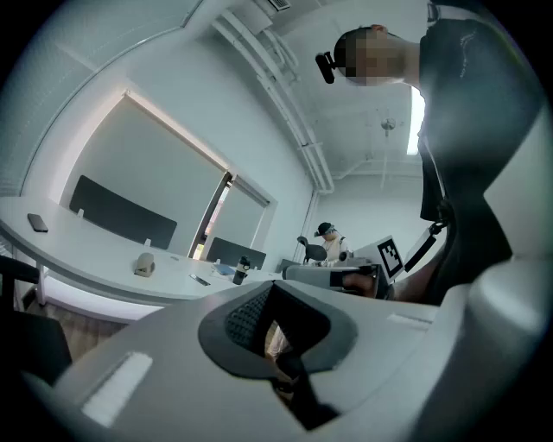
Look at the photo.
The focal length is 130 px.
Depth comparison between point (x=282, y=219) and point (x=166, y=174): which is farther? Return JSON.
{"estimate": "point (x=282, y=219)"}
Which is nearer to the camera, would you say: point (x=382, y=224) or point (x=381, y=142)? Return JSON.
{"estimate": "point (x=381, y=142)"}
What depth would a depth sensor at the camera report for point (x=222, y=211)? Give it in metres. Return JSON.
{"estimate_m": 1.43}
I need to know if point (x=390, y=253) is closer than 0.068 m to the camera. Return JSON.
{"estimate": false}
